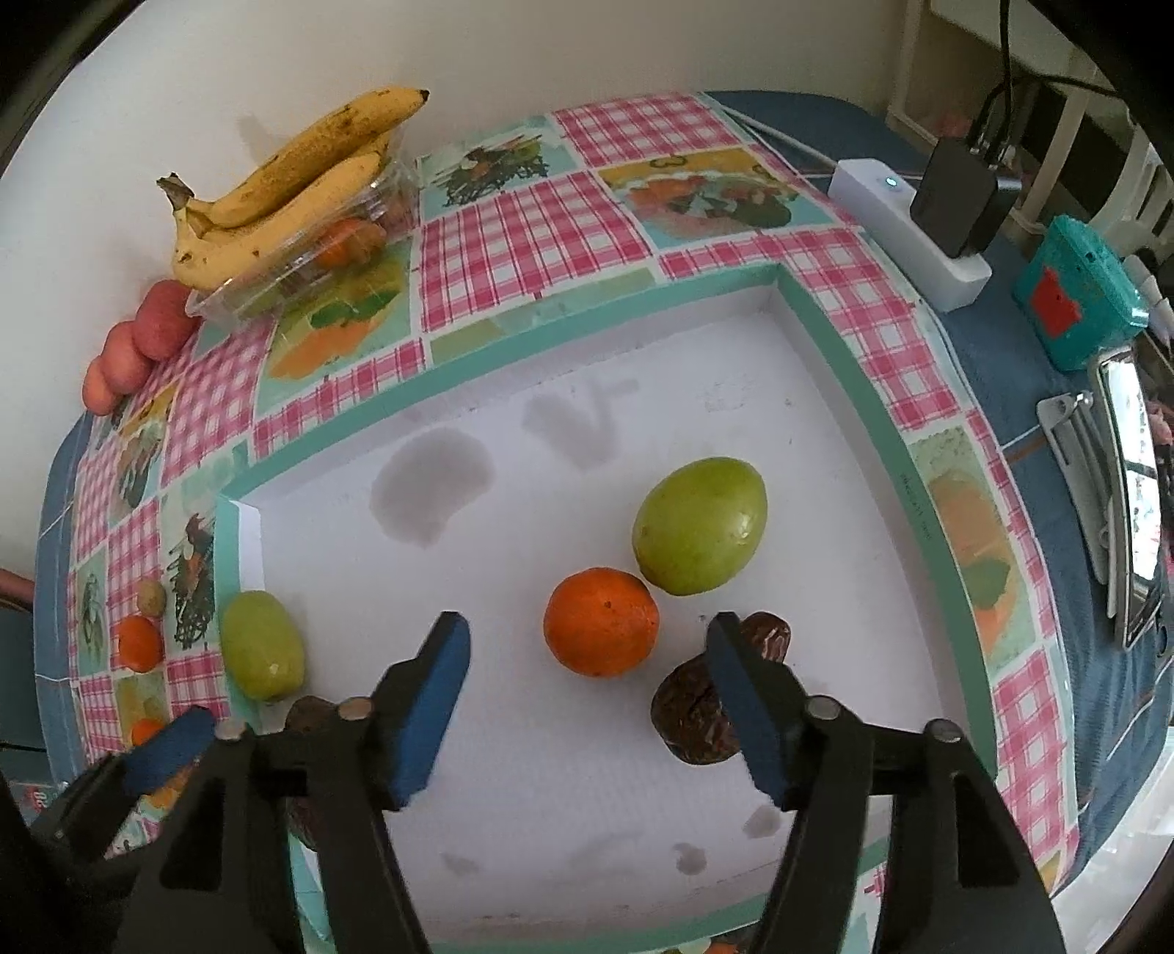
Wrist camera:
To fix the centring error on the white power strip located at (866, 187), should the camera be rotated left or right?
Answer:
right
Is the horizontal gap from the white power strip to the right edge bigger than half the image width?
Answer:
no
